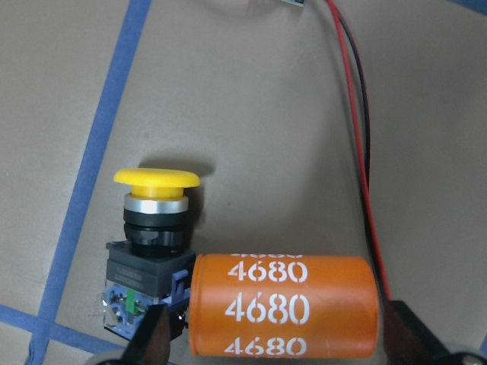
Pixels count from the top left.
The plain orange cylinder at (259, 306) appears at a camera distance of 0.15m.
